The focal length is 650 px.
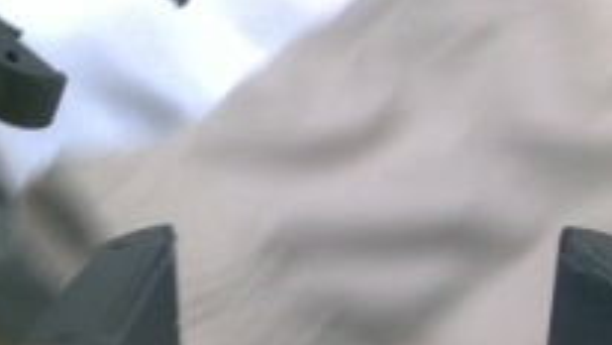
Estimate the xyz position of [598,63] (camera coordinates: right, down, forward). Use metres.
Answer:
(0.095, -0.035, 0.212)

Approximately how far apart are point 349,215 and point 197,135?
0.07 metres

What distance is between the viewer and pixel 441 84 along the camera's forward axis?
222mm

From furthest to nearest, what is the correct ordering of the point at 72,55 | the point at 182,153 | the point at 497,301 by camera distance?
1. the point at 72,55
2. the point at 182,153
3. the point at 497,301

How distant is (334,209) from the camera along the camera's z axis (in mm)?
196

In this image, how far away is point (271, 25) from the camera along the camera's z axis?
26.8 cm

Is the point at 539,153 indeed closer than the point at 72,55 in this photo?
Yes

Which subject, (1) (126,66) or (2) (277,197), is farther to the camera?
(1) (126,66)

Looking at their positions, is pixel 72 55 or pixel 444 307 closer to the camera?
pixel 444 307

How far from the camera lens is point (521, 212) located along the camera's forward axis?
18.6cm

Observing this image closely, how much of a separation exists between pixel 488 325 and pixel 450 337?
11mm

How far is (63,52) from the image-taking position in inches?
11.12

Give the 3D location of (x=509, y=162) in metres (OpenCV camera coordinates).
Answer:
(0.062, -0.003, 0.196)

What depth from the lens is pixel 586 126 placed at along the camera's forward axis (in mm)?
196

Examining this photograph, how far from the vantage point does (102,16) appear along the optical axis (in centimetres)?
29.5

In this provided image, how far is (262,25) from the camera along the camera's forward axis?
0.27 m

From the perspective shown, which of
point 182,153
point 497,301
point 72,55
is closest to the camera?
point 497,301

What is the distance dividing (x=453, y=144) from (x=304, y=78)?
6.2 cm

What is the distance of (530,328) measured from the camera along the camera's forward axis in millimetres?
164

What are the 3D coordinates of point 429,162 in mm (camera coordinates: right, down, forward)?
(38, -3, 202)

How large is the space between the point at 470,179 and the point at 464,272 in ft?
0.10

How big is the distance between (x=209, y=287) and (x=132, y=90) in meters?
0.11

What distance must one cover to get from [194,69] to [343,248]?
109 millimetres
